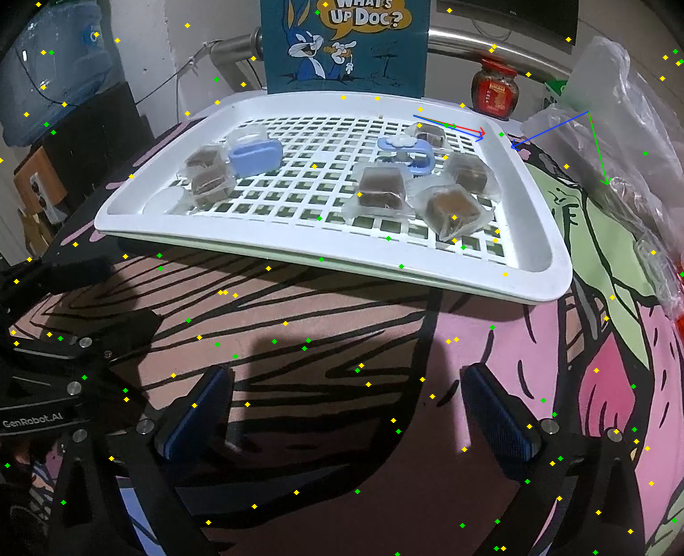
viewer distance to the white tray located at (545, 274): 100 millimetres
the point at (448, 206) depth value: 139 millimetres
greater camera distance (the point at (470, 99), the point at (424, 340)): The point at (470, 99)
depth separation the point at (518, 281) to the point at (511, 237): 53 millimetres
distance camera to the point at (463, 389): 104 millimetres
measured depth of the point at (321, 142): 237 millimetres
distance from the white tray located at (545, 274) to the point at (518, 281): 18 millimetres
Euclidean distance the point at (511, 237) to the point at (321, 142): 185 millimetres
